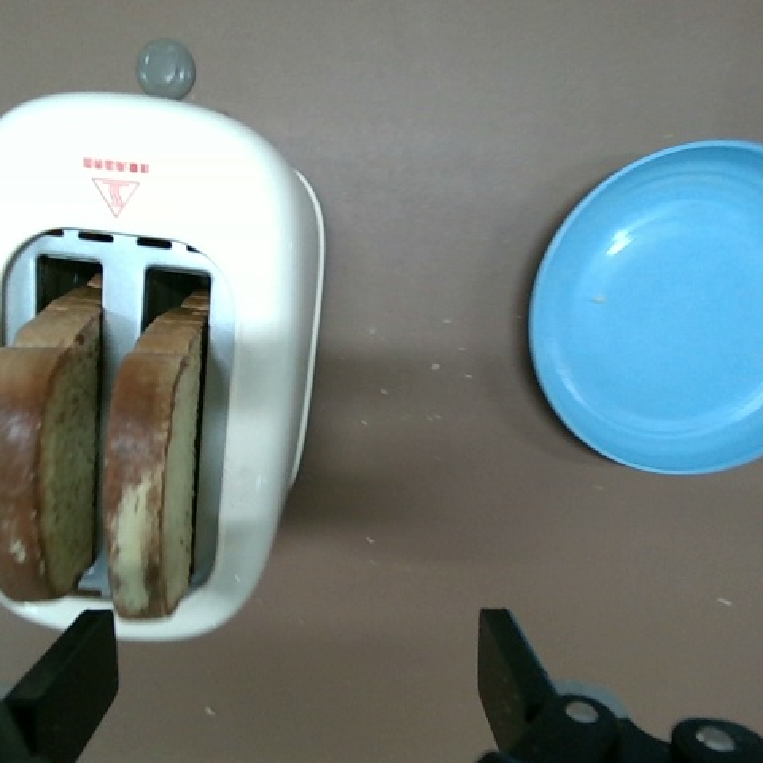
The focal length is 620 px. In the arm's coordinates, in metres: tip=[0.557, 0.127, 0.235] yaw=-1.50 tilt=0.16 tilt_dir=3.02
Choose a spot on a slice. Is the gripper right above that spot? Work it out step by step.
Slice: pixel (37, 422)
Going straight down, the gripper lands at: (333, 393)
Error right in the image ~ -0.082 m
Error up in the image ~ 0.047 m (as if seen from straight overhead; perspective puts the point's pixel below the landing spot)
Image right, in the arm's axes = (cos(yaw), sin(yaw)) = (cos(-1.50), sin(-1.50)) = (0.071, -0.997)
Image up, in the arm's axes = (-sin(yaw), cos(yaw)) = (0.997, 0.071)
Move = error right * image right + error up * image up = -0.082 * (0.071, -0.997) + 0.047 * (0.997, 0.071) = (0.041, 0.085) m
Target = tip + move = (0.557, 0.127) + (0.041, 0.085) = (0.598, 0.212) m
Distance to move = sqrt(0.041**2 + 0.085**2) = 0.094 m
Lined up (within 0.02 m)? 0.094 >= 0.02, so no
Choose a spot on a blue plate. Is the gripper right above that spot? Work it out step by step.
Blue plate: pixel (687, 298)
Going straight down, the gripper lands at: (333, 393)
Error right in the image ~ 0.222 m
Error up in the image ~ 0.059 m
Image right, in the arm's axes = (cos(yaw), sin(yaw)) = (cos(-1.50), sin(-1.50)) = (0.071, -0.997)
Image up, in the arm's axes = (-sin(yaw), cos(yaw)) = (0.997, 0.071)
Move = error right * image right + error up * image up = 0.222 * (0.071, -0.997) + 0.059 * (0.997, 0.071) = (0.075, -0.217) m
Target = tip + move = (0.557, 0.127) + (0.075, -0.217) = (0.632, -0.090) m
Distance to move = sqrt(0.075**2 + (-0.217)**2) = 0.230 m
Lined up (within 0.02 m)? 0.230 >= 0.02, so no
